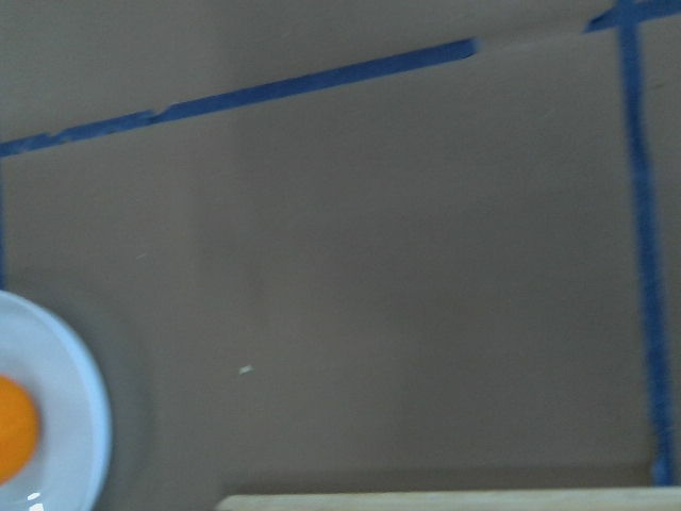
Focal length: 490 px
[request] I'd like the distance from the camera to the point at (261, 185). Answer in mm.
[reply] The depth is 294 mm.
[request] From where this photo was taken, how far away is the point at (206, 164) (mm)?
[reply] The camera is 303 mm from the point at (206, 164).
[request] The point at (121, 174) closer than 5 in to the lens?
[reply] Nope
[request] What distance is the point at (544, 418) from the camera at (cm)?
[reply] Roughly 25.6 cm.
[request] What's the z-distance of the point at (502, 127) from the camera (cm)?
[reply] The depth is 26.1 cm.
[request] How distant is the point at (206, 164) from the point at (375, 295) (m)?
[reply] Close to 0.131 m.
